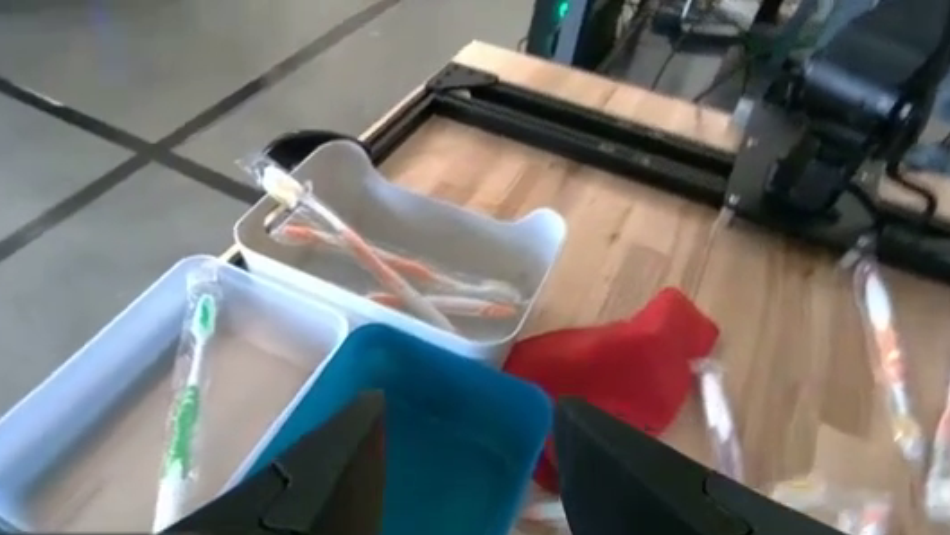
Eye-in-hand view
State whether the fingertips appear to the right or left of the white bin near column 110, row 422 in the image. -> Right
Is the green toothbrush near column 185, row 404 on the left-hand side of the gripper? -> Yes
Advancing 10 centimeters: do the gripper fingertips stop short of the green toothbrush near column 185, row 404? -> Yes
